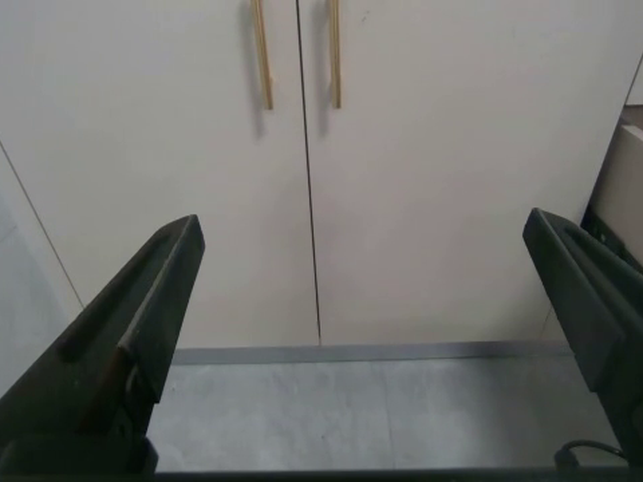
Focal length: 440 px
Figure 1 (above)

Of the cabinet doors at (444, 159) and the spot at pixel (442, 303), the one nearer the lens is the cabinet doors at (444, 159).
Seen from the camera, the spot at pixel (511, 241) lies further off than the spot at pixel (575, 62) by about 15.3 cm.
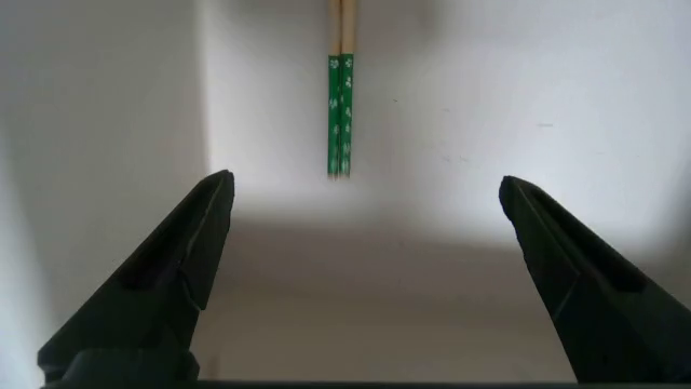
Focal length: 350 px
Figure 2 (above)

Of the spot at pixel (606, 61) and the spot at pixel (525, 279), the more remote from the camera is the spot at pixel (525, 279).
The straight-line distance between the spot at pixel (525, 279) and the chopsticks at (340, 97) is 19.0 cm.
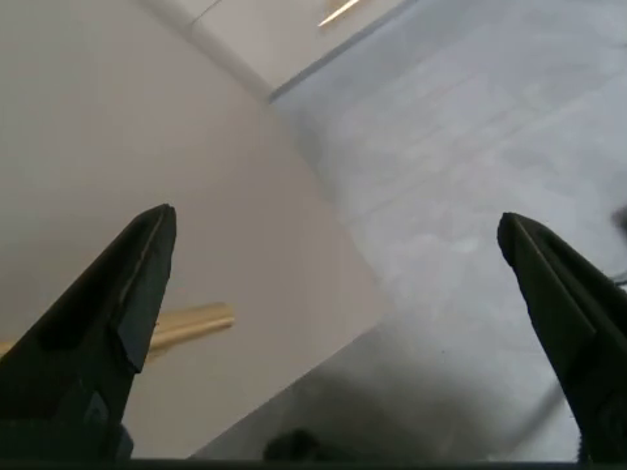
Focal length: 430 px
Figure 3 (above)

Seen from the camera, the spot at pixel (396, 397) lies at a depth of 70.0 cm.
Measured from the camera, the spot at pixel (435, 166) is 71.1 cm away.
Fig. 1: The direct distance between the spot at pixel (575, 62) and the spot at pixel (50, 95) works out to 63.1 cm.
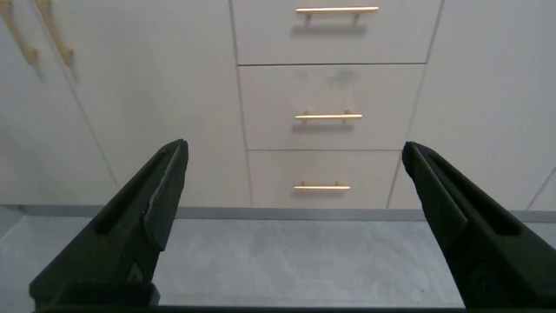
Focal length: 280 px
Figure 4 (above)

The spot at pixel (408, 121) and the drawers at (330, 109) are 18.7 cm apart.
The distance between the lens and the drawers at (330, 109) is 65.3 cm.
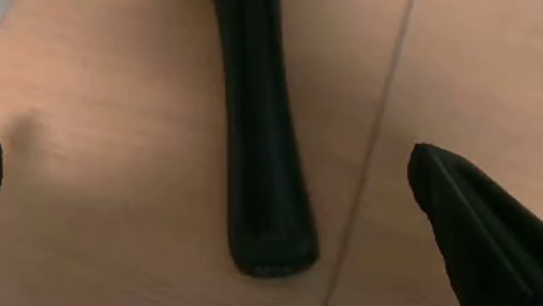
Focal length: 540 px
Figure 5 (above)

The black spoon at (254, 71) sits 15.8 cm from the camera.
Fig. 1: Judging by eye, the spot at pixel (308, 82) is 52.5 cm from the camera.
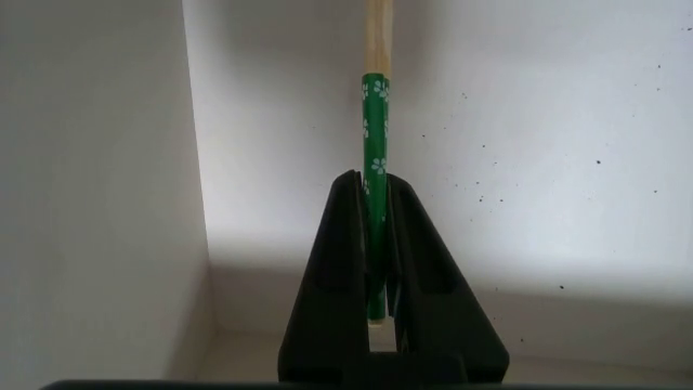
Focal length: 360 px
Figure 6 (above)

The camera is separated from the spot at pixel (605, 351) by 23.9 cm.
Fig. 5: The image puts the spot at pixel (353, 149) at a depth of 16.7 cm.
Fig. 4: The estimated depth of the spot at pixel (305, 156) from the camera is 73.5 cm.
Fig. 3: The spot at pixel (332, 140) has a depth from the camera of 77.7 cm.
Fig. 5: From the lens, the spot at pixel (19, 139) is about 14.9 cm away.
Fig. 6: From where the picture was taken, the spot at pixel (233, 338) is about 24.2 cm away.
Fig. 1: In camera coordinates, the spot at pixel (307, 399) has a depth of 82.7 cm.
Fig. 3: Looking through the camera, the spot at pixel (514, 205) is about 66.4 cm away.
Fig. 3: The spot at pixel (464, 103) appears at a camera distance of 69.9 cm.
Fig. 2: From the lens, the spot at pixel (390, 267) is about 27.2 cm away.
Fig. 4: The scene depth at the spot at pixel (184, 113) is 68.5 cm.
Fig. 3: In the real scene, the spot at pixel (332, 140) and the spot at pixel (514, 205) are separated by 32.4 cm, point to point.
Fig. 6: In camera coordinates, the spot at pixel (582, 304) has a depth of 22.6 cm.
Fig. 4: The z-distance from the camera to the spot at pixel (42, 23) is 57.8 cm.
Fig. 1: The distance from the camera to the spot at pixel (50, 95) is 54.2 cm.
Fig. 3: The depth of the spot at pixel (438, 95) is 71.5 cm.
